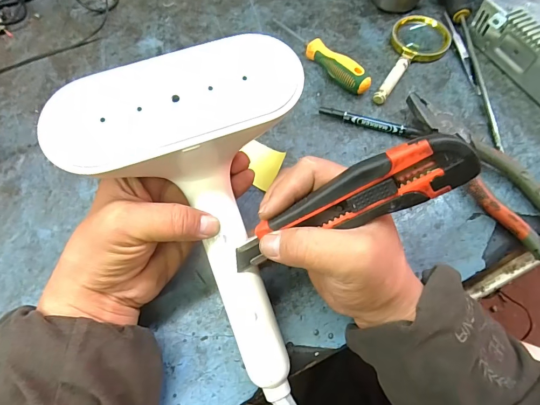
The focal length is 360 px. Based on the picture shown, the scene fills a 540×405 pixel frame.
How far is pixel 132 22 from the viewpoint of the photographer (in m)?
0.467

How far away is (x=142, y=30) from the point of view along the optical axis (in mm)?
462

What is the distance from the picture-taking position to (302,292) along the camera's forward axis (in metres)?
0.316

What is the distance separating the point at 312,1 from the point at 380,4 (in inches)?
3.44

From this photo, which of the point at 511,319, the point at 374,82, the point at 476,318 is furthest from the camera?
the point at 511,319

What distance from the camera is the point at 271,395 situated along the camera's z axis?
0.272 m

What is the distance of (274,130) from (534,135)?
27.6cm

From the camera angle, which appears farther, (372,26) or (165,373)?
(372,26)

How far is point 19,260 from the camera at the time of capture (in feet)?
1.099

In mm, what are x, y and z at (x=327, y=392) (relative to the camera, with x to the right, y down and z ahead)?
(83, 274, 518)

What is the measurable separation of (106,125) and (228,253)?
0.383 feet

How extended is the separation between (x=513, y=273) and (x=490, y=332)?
0.425 ft

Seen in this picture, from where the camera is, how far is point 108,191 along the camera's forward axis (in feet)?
0.823

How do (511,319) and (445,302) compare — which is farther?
(511,319)

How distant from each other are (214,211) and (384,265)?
0.125 metres

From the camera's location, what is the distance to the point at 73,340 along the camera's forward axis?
220mm

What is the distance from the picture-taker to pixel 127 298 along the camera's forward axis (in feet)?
0.851

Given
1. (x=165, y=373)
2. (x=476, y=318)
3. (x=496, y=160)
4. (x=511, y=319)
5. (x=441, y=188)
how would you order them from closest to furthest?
(x=441, y=188) → (x=476, y=318) → (x=165, y=373) → (x=496, y=160) → (x=511, y=319)

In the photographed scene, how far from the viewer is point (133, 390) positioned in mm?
240

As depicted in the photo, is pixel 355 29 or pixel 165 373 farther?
pixel 355 29

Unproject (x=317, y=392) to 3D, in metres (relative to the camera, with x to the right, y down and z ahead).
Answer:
(0.071, 0.282, 0.532)

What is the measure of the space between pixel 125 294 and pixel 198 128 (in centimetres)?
13.0

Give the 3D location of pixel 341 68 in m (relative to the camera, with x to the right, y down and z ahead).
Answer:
(0.077, -0.145, 0.390)
